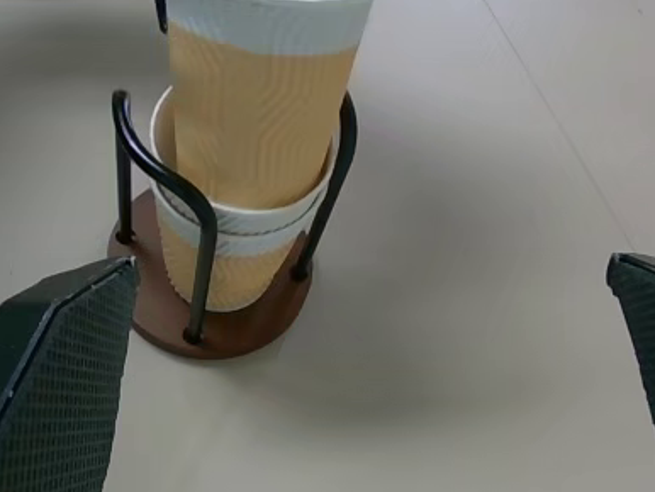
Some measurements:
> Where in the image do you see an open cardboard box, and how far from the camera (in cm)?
The camera can't see the open cardboard box from here.
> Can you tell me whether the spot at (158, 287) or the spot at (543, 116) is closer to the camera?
the spot at (158, 287)
